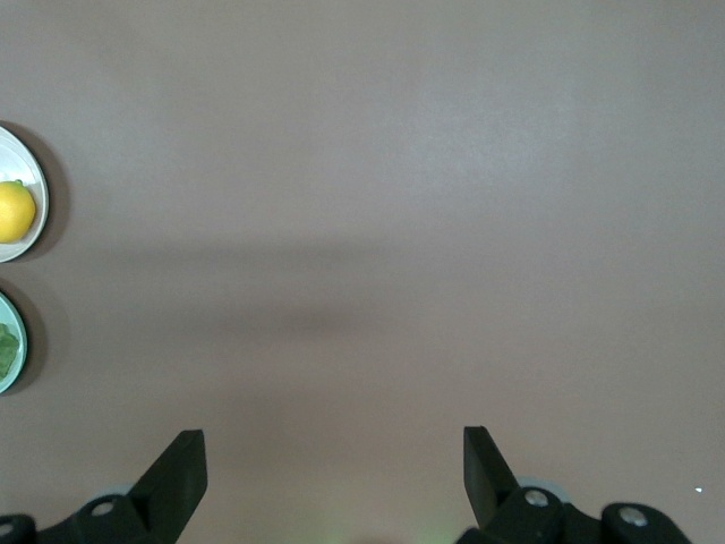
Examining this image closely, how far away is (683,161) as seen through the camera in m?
0.559

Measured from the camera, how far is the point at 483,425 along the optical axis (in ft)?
2.115

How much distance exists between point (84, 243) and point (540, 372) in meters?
0.682

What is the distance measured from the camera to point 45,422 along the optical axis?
68.8 cm

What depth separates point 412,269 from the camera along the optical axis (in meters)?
0.607

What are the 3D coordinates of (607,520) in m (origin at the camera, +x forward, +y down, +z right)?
(0.095, 0.054, 0.053)

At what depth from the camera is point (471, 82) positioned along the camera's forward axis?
0.556 m

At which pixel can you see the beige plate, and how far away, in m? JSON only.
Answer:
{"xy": [40, 203], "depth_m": 0.600}

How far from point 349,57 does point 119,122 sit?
0.325 m

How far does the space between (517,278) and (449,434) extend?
0.253 metres

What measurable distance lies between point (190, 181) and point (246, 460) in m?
0.428

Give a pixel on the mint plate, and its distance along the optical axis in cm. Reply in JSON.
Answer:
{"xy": [13, 340], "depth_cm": 64.4}

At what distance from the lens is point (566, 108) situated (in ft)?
1.823

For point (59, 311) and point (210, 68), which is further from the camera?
point (59, 311)

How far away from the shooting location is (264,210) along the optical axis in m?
0.603

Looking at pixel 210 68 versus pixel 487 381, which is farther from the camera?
pixel 487 381

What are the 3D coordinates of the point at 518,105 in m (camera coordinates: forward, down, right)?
(0.559, -0.215, 0.196)

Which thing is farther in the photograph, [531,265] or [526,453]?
[526,453]

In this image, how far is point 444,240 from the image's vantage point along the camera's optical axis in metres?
0.597
